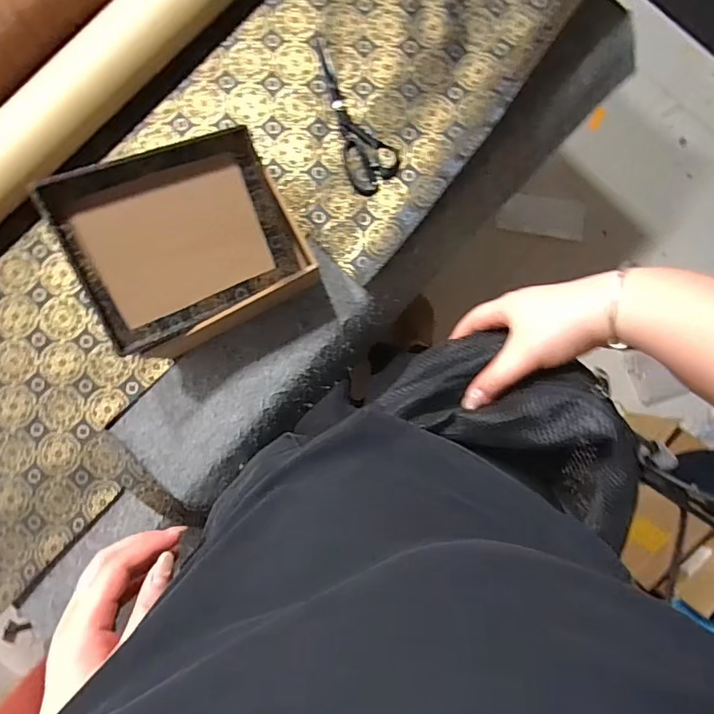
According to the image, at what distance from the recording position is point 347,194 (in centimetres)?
74.7

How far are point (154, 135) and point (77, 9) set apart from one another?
0.599ft

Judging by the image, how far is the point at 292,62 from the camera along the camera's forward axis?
743 mm

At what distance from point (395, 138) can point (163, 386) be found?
1.677ft

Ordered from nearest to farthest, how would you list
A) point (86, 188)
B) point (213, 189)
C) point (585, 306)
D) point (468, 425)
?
point (585, 306), point (468, 425), point (86, 188), point (213, 189)

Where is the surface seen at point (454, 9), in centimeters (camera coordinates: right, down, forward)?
(14.9, -53.1, 75.5)

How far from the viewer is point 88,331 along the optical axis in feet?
2.417

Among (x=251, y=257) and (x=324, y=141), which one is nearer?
(x=251, y=257)

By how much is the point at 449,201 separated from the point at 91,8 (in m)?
0.576

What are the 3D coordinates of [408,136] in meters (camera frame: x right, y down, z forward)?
(0.078, -0.335, 0.750)

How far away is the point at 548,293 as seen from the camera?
37.5 centimetres

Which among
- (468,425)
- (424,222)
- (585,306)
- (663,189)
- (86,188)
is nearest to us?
(585,306)

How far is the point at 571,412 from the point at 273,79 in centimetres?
65.9

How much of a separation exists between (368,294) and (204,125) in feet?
1.158

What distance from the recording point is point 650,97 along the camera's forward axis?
161.1 centimetres

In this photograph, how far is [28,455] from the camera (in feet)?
2.399

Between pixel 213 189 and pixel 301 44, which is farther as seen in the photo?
pixel 301 44

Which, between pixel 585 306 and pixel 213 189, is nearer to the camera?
pixel 585 306

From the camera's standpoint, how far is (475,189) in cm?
75.2

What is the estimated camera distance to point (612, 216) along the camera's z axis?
1.457 m

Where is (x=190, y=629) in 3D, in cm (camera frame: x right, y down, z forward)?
(-8.0, 13.1, 23.8)

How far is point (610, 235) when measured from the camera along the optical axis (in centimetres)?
146.1

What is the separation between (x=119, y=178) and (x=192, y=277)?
14.9 cm
